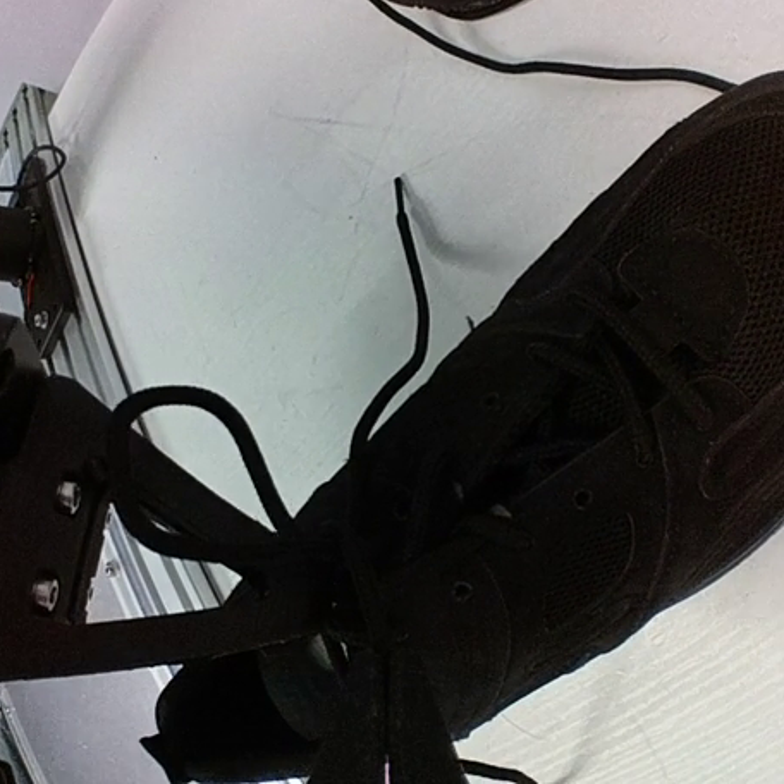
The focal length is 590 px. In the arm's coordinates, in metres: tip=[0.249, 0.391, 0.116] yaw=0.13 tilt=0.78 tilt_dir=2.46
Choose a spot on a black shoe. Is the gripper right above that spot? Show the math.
Black shoe: pixel (661, 396)
Going straight down, the gripper lands at: (454, 635)
Gap right in the image ≈ 0.035 m
Gap up in the image ≈ 0.048 m
Image right, in the arm's axes = (cos(yaw), sin(yaw)) = (cos(0.13), sin(0.13)) = (0.992, 0.130)
Image up, in the arm's axes = (-sin(yaw), cos(yaw)) = (-0.130, 0.992)
Move = gap right × image right + gap up × image up = 0.035 × (0.992, 0.130) + 0.048 × (-0.130, 0.992) = (0.028, 0.052) m
New position = tip + move = (0.249, 0.391) + (0.028, 0.052) = (0.277, 0.443) m
Distance to move = √(0.028² + 0.052²) = 0.059 m
Lined up (within 0.02 m)? 0.059 ≥ 0.02, so no
